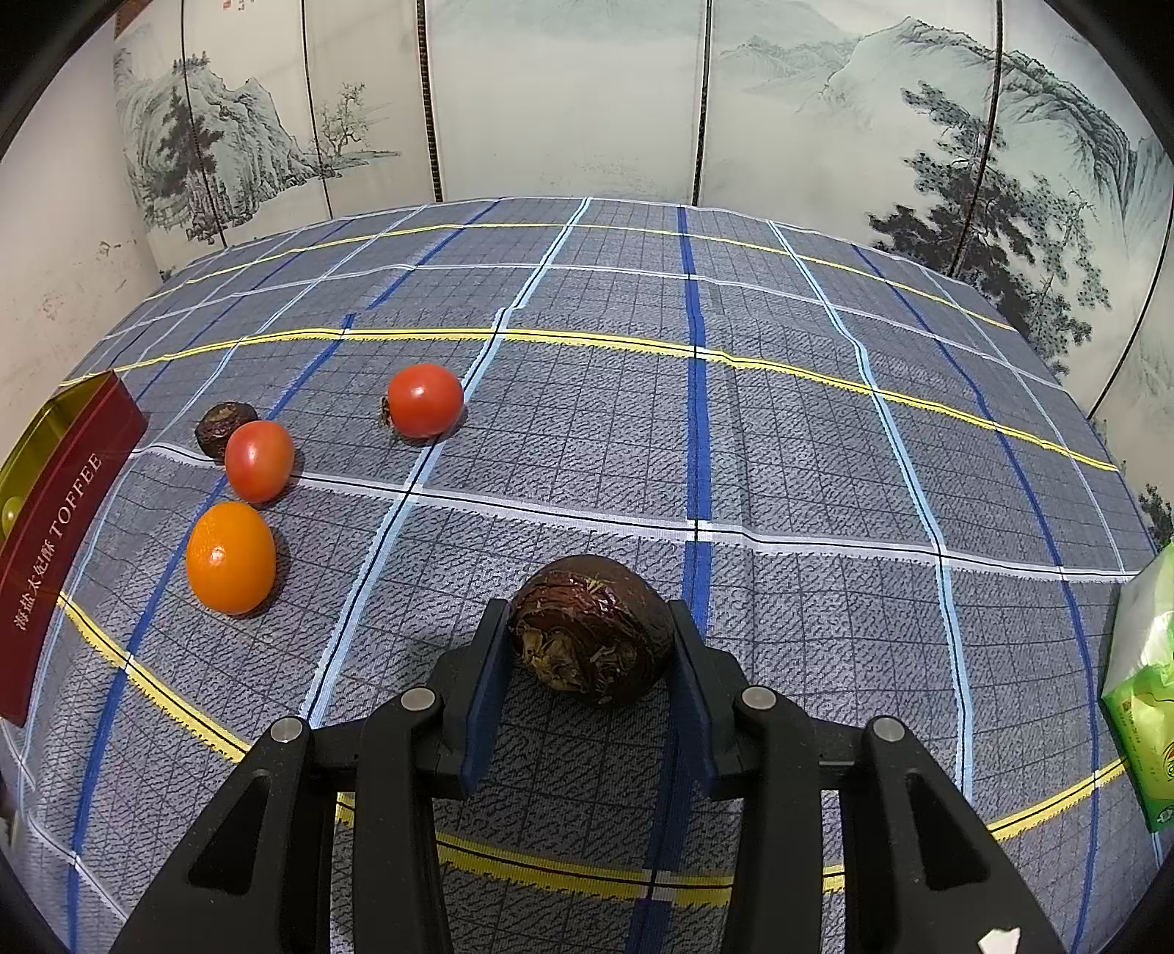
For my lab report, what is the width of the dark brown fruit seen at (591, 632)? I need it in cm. about 3.7 cm
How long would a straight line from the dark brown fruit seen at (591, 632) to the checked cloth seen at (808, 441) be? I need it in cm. about 13.7 cm
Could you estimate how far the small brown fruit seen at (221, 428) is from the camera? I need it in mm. about 158 mm
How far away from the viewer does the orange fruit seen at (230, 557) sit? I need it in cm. about 10.8 cm
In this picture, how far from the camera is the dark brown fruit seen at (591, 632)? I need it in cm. about 9.1 cm
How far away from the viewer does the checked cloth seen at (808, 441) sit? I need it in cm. about 17.5 cm
